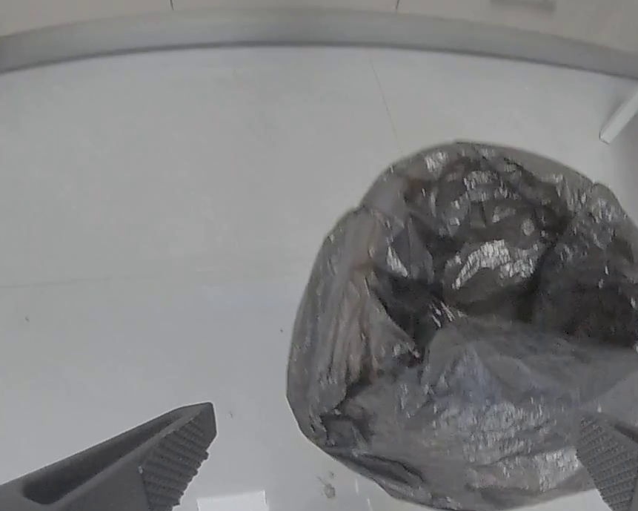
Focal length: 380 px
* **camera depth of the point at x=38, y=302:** 43 cm
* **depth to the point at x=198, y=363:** 42 cm
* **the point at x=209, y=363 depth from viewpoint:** 42 cm
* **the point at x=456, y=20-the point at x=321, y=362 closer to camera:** The point at x=321, y=362
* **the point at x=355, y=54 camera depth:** 69 cm
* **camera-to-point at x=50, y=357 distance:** 40 cm
